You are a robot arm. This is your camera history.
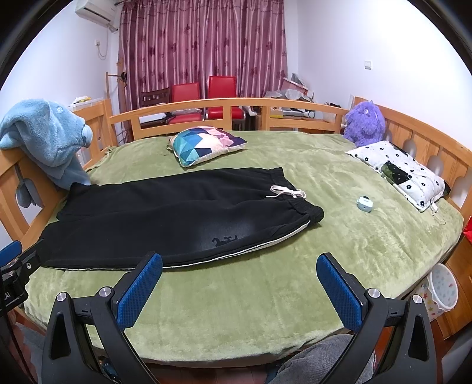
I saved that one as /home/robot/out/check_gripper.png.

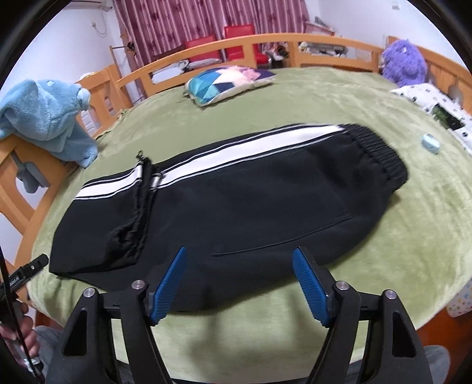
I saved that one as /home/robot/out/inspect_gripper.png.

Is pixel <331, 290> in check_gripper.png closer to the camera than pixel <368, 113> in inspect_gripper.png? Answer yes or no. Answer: yes
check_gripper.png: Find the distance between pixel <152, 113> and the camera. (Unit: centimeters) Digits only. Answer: 102.1
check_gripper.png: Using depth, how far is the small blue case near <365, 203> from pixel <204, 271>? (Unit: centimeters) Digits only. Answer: 56.1
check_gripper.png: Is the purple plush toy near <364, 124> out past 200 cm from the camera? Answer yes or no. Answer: no
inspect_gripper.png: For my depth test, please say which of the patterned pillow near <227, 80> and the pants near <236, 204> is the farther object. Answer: patterned pillow
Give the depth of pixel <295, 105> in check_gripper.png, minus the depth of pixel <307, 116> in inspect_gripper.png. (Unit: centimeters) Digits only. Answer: 73.1
